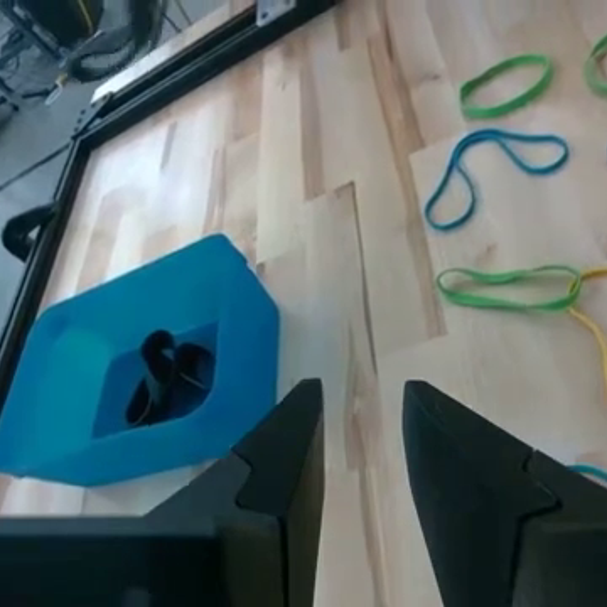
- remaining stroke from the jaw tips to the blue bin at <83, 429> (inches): 10.1
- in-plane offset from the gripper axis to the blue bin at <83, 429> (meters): 0.186 to the left / 0.170 down
